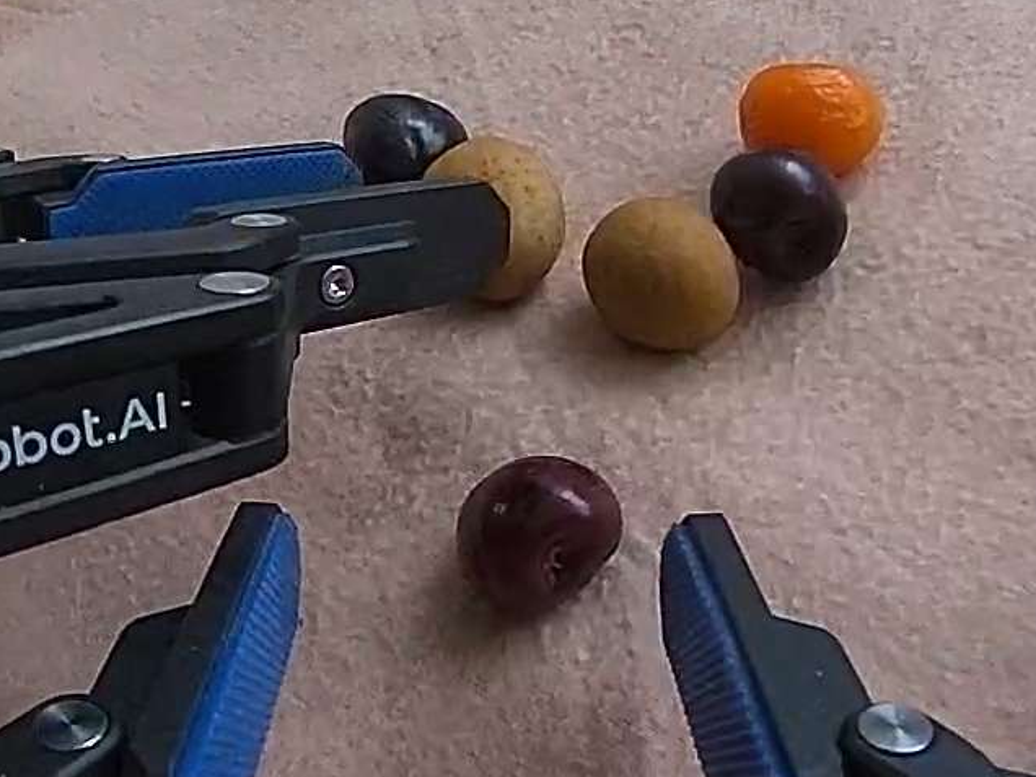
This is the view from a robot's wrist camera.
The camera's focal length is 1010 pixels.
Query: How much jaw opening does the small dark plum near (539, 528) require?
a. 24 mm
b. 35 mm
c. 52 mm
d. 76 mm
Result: a
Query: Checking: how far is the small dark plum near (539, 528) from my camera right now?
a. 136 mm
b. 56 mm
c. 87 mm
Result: a
